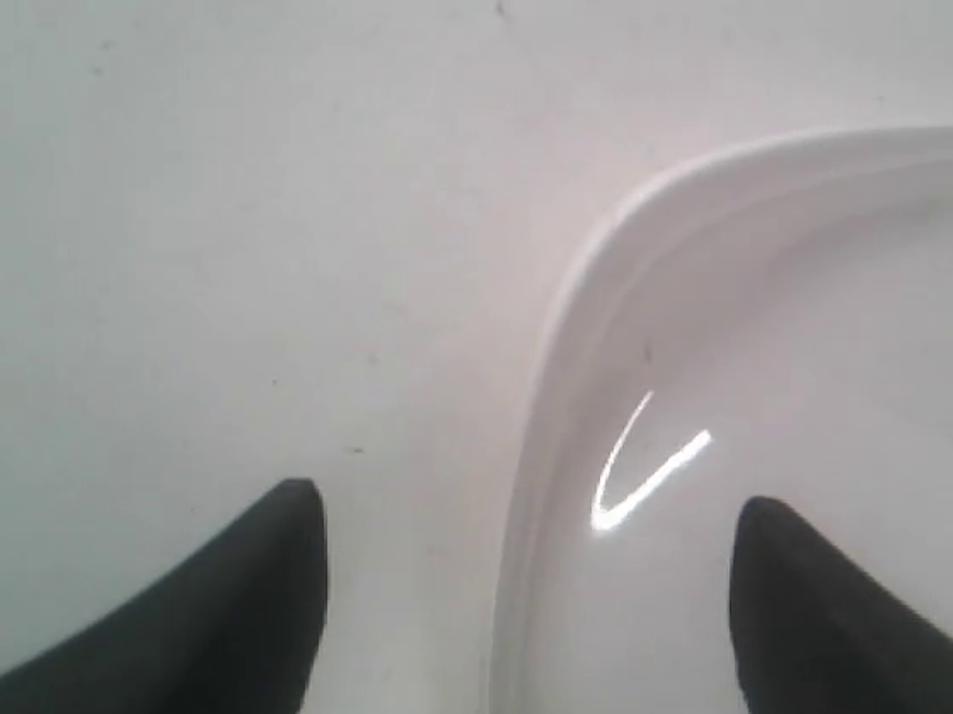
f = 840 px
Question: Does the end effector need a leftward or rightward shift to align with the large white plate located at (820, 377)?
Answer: Right

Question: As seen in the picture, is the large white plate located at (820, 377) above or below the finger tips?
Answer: Above

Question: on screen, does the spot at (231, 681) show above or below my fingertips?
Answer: Below

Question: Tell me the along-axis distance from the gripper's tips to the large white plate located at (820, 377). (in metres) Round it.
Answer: 0.10 meters

